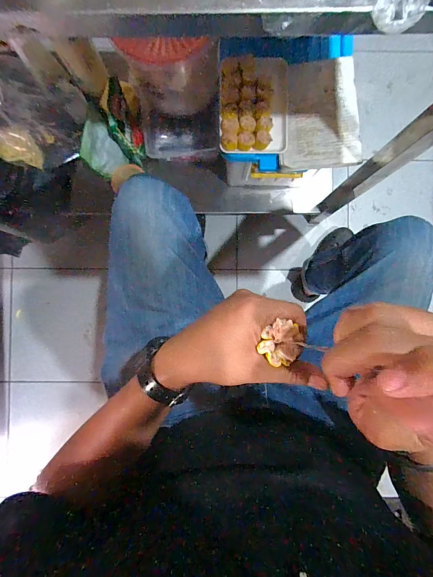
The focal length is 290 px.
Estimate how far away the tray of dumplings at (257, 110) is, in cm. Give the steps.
Edges: (250, 56), (250, 152)
Physical span ≈ 21.0 cm
Span in the image = 152 - 56 = 96 px
Distance from the camera = focal length * physical span / span in the image = 290 * 21.0 / 96 = 63.4 cm
